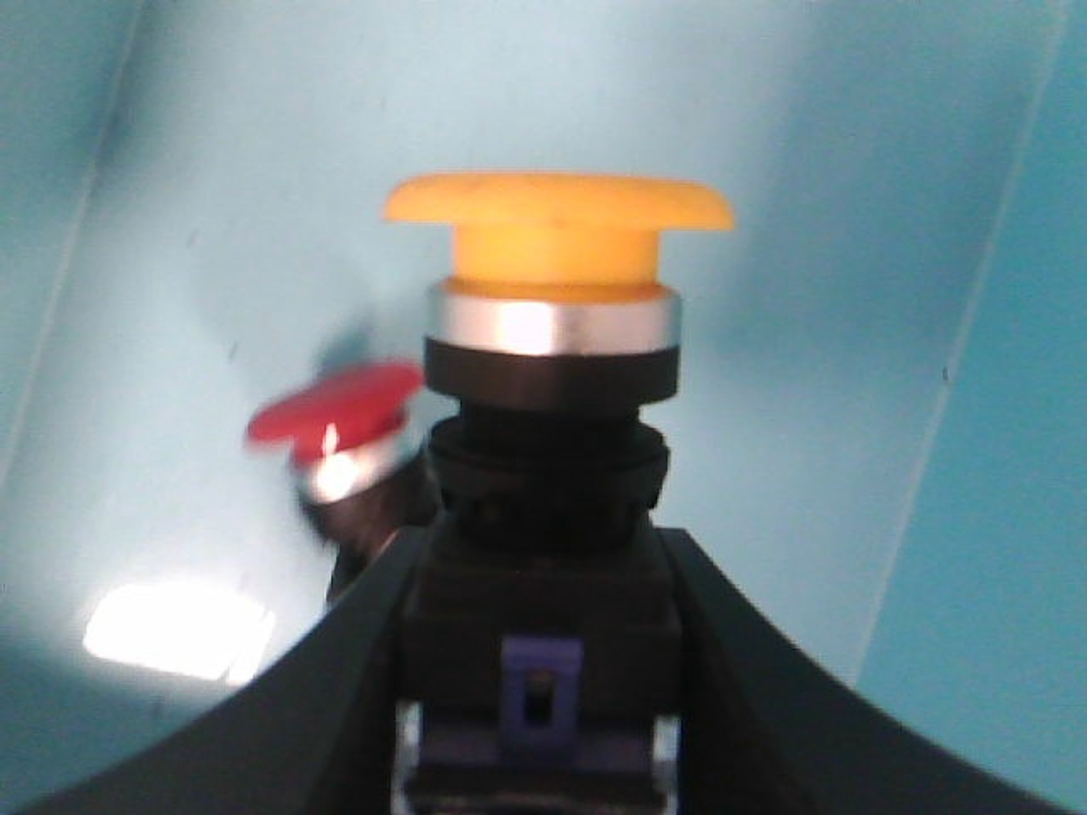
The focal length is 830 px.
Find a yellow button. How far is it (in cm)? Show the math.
Location: (552, 236)
Edges: (559, 174), (559, 297)
Apparent span = 297 - 174 = 123 px
Real span ~ 1.3 cm
Distance = focal length * real span / apparent span = 830 * 1.3 / 123 = 8.8 cm
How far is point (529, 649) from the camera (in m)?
0.086
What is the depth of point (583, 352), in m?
0.087
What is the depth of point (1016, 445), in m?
0.189
